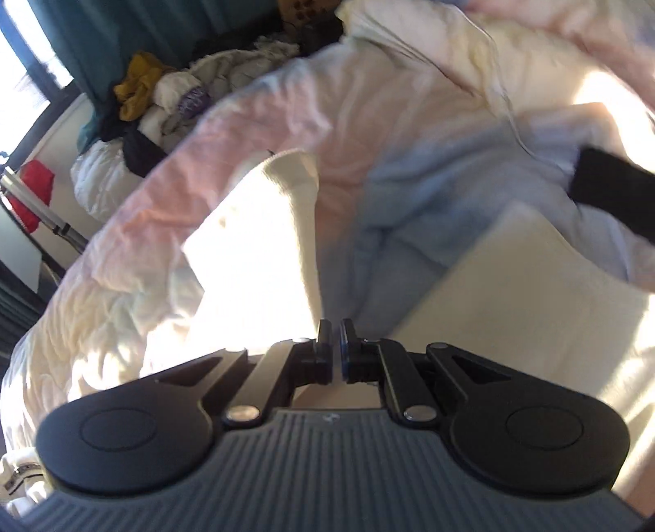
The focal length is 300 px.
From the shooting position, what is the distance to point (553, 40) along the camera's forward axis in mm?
245

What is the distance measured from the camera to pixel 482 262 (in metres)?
0.229

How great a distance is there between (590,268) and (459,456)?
0.253 metres

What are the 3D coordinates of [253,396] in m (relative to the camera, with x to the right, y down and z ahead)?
(-0.018, 0.032, 0.061)

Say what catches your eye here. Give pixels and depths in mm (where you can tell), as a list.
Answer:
- cream pant leg (262, 246)
- white pillow (528, 287): 211 mm

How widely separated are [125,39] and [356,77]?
47.12 inches

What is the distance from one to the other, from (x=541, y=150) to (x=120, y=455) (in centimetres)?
41.2

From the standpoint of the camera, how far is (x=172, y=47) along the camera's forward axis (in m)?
0.997

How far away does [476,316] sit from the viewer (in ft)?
0.682

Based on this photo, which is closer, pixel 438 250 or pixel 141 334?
pixel 438 250

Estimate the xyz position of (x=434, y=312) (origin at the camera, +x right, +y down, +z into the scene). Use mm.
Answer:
(75, 43, 216)

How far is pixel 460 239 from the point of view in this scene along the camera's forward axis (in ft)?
0.832

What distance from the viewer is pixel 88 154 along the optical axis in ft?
2.785

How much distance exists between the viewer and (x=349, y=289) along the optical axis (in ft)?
0.841

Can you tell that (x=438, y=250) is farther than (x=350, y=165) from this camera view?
No

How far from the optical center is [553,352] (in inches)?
6.99

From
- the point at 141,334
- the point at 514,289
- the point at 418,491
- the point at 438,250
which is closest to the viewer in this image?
the point at 418,491

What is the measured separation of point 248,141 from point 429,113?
0.241m
